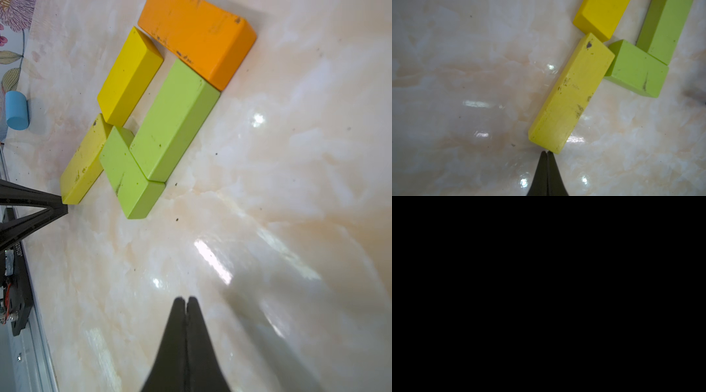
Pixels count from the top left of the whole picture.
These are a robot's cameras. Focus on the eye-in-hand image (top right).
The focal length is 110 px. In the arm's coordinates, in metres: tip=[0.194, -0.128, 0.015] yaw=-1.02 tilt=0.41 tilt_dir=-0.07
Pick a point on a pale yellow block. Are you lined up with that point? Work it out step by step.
Pale yellow block: pixel (572, 94)
Spot straight below the gripper: (545, 152)
Gap right in the picture ≈ 0.018 m
Gap up in the picture ≈ 0.052 m
Picture right, in the arm's axes = (cos(yaw), sin(yaw)) = (cos(-1.02), sin(-1.02)) = (0.523, -0.852)
Picture up, in the arm's axes = (-sin(yaw), cos(yaw)) = (0.852, 0.523)
Move = gap right · picture right + gap up · picture up = 0.018 · (0.523, -0.852) + 0.052 · (0.852, 0.523) = (0.054, 0.012) m
New position = tip + move = (0.194, -0.128) + (0.054, 0.012) = (0.248, -0.116) m
Length of the move = √(0.054² + 0.012²) = 0.055 m
Lined up (within 0.02 m)? 0.055 ≥ 0.02, so no
